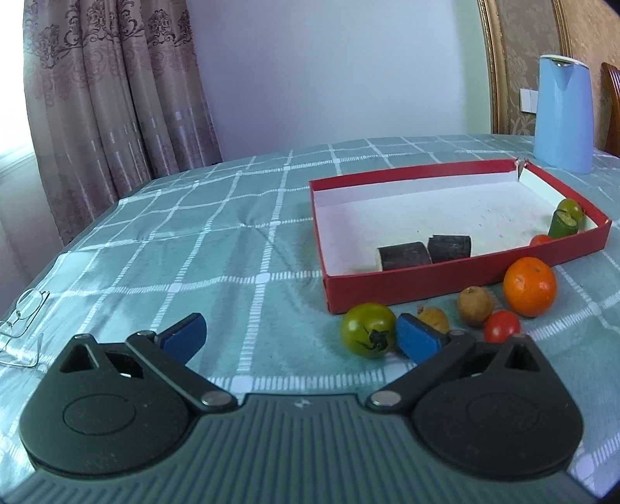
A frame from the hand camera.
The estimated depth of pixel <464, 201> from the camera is 29.9cm.
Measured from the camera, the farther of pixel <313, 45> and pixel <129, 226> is pixel <313, 45>.
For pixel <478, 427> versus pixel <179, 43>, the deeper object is pixel <179, 43>.
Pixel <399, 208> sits 30.4cm from the camera.
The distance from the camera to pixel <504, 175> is 32.2cm.
